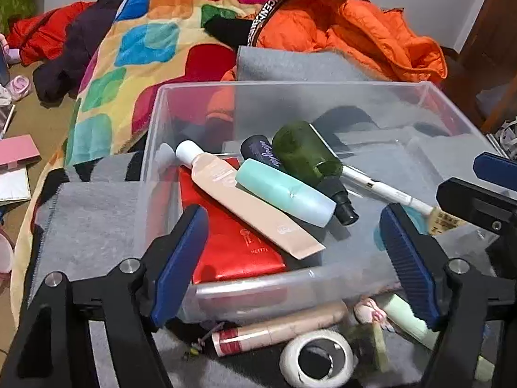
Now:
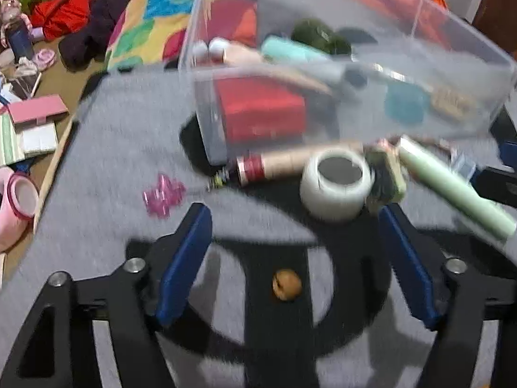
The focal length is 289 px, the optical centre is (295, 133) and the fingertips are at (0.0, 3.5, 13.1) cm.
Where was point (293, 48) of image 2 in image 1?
[275, 179]
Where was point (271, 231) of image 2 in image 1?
out of view
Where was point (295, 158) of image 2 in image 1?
[274, 332]
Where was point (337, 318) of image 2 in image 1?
out of view
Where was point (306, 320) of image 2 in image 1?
out of view
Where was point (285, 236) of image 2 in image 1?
out of view
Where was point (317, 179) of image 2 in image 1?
[297, 371]
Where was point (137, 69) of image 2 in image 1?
[96, 174]
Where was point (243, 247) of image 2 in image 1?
out of view
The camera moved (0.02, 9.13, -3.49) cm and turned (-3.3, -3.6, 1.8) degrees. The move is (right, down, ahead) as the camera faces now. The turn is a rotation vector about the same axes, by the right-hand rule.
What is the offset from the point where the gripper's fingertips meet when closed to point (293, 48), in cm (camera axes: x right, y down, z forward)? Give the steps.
In image 1: (275, 179)
Lens distortion: small
Corrected for the turn = (275, 179) rotated by (3.3, 3.6, -1.8) degrees = (294, 162)
Parallax in y = 162 - 48 = 114 px
Pixels from centre = 162 - 133 = 29 px
Depth = (focal length × move down - pixels from centre × move ahead) / parallax = (289 × 9.13 - 29 × (-3.49)) / 114 = (2638.57 - (-101.21)) / 114 = 2739.78 / 114 = 24.0 cm
Right of the camera ≈ -0.1 cm
Down from the camera ≈ -7.3 cm
Offset = (right, down, depth) - fingertips = (-0.1, -7.3, 24.0) - (0.0, 3.5, 13.1) = (-0.1, -10.8, 10.9) cm
Between the fingers? no
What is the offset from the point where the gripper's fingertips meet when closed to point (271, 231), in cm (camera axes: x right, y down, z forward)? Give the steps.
In image 1: out of view, so can't triangulate
Estimated depth ≈ 15.3 cm
Right of the camera ≈ -1.3 cm
Down from the camera ≈ 5.4 cm
Offset = (right, down, depth) - fingertips = (-1.3, 5.4, 15.3) - (0.0, 3.5, 13.1) = (-1.3, 1.9, 2.2) cm
Between the fingers? no
